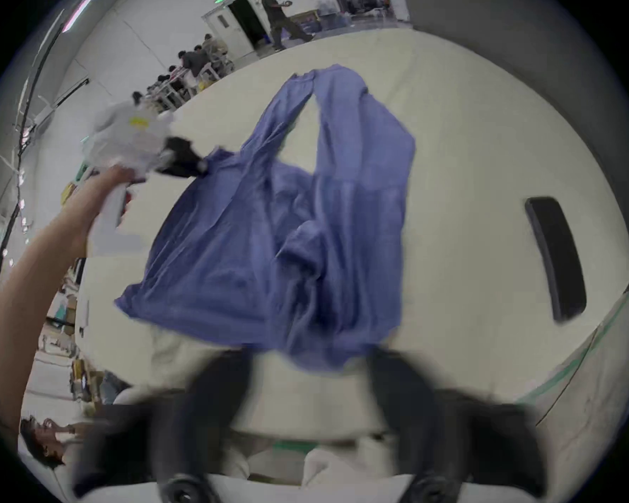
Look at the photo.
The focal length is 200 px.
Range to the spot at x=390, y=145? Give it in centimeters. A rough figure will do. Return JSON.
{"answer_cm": 23}
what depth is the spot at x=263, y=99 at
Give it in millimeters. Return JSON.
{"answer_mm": 421}
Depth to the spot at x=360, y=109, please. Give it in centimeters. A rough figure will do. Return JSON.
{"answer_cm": 28}
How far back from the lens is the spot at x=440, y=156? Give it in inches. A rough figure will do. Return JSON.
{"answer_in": 8}
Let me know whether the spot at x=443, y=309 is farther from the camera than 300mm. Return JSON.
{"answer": false}
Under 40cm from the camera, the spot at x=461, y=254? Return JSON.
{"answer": true}
